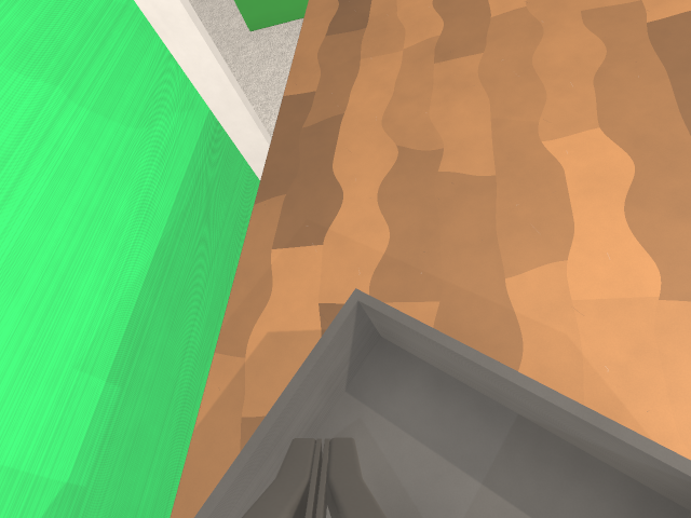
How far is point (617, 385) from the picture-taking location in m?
0.284

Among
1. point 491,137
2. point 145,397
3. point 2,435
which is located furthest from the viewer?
point 145,397

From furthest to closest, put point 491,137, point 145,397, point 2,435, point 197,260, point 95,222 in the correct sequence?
point 197,260 → point 145,397 → point 95,222 → point 2,435 → point 491,137

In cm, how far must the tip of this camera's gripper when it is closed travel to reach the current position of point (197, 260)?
84.6

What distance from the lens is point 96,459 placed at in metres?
0.671

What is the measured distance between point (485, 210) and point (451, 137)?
0.095 metres

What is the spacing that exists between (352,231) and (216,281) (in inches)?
25.29

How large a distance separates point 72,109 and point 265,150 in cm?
76.4

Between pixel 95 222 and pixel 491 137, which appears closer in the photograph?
pixel 491 137

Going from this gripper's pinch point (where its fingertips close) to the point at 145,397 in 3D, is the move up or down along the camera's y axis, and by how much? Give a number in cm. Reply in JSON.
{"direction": "down", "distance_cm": 17.7}

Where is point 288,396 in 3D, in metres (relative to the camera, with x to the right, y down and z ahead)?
(-0.035, 0.084, 0.277)

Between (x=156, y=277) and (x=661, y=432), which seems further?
(x=156, y=277)

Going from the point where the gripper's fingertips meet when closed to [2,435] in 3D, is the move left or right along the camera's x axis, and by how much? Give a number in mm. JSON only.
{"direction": "left", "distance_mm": 408}

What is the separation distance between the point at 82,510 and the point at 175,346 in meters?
0.286

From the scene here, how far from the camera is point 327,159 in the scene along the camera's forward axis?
0.474 m

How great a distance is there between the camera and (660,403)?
0.272m

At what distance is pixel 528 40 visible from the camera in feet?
1.552

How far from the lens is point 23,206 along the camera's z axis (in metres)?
0.592

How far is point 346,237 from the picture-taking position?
1.351 ft

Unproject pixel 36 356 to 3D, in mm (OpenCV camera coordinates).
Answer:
(-405, 128, 595)

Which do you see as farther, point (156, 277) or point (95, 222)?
point (156, 277)

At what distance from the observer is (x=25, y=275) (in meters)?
0.589

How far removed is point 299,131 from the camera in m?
0.512

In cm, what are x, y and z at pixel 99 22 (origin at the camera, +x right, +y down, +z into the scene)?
(-39.5, -38.1, 73.1)

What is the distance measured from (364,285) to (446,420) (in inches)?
4.97

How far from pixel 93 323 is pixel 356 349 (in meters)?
0.528

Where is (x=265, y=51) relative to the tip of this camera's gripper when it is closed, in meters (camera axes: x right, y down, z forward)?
(-0.387, -1.075, 2.092)
